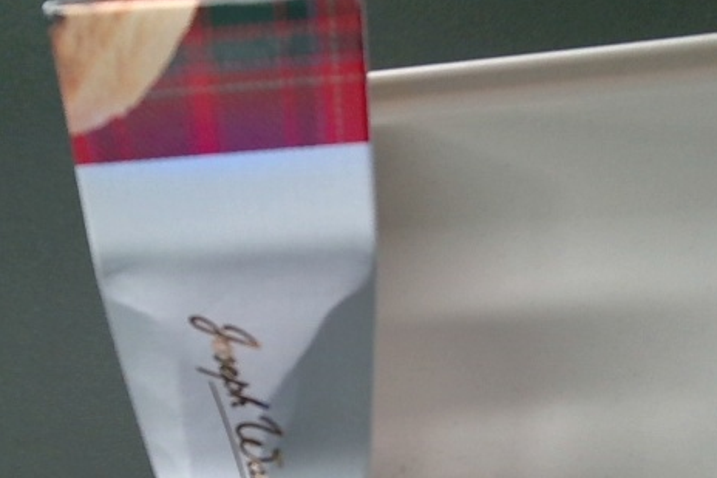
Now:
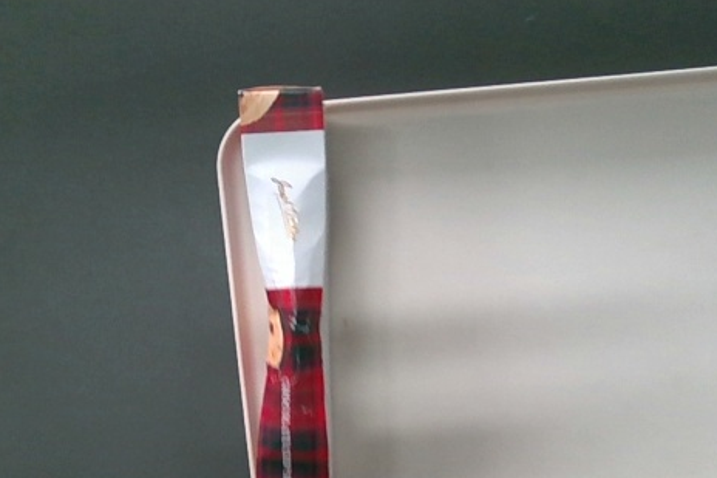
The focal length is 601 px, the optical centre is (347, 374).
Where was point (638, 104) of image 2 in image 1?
out of view
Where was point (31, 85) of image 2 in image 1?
out of view
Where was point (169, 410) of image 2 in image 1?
out of view
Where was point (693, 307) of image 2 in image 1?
out of view
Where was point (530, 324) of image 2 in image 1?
out of view
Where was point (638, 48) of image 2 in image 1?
out of view
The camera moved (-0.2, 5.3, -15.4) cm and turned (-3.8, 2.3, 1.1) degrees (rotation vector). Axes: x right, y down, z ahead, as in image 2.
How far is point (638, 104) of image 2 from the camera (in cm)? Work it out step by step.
In image 1: out of view, so can't triangulate
Depth: about 32.9 cm
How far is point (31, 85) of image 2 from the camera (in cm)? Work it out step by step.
In image 1: out of view, so can't triangulate
Depth: about 34.9 cm
